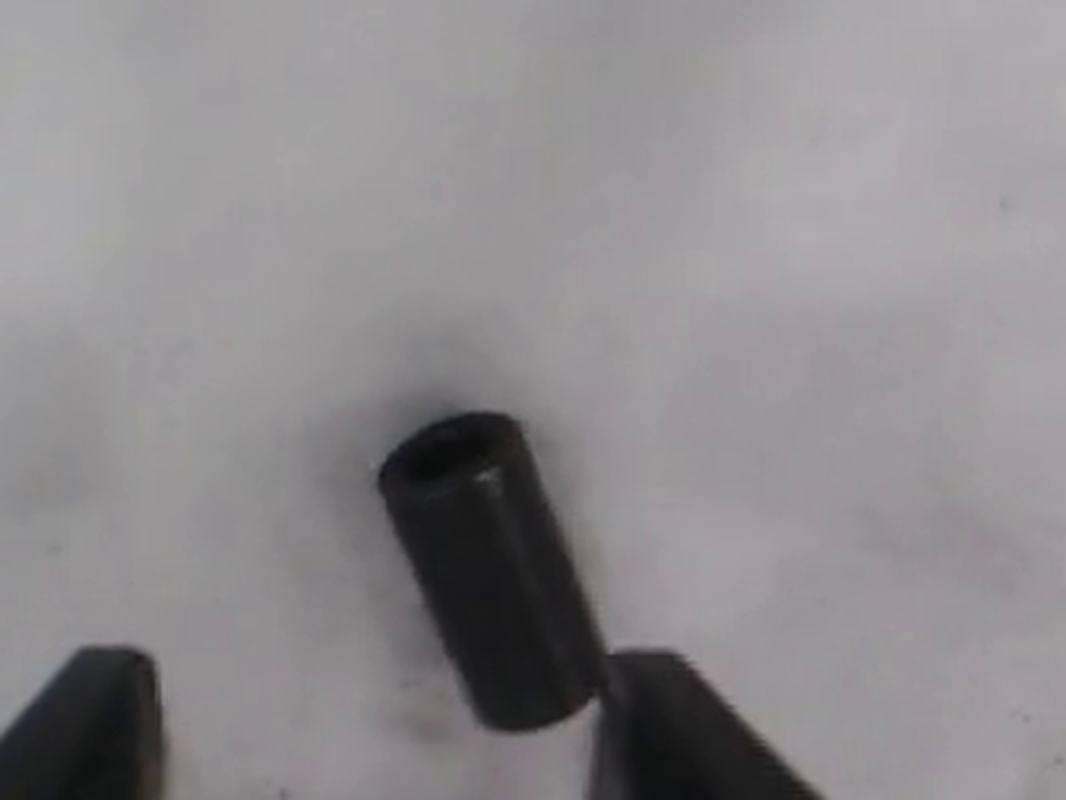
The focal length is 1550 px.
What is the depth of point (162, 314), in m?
0.181
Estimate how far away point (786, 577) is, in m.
0.197
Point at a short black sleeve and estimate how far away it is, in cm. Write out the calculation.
Location: (498, 567)
Edges: (435, 421), (554, 724)
Size in pixels = sqrt((554 - 435)^2 + (724 - 421)^2) = 326 px
Real size ≈ 3.6 cm
Depth = focal length * real size / size in pixels = 1550 * 3.6 / 326 = 17.1 cm
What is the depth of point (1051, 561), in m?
0.197
